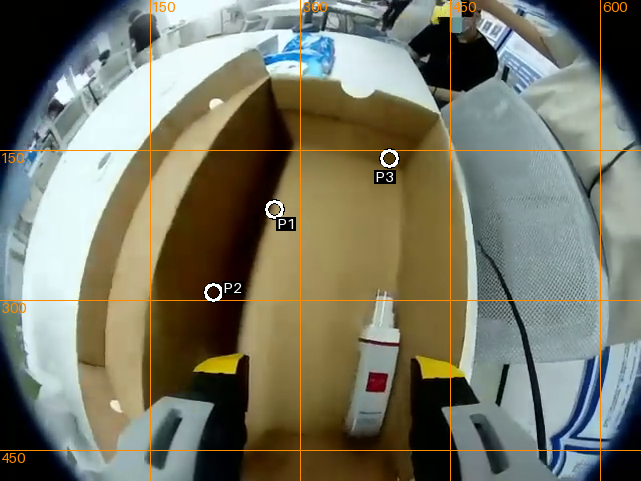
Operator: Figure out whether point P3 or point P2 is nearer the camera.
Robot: Point P2.
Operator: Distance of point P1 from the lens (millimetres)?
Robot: 184 mm.
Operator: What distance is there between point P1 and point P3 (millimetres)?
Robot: 133 mm.
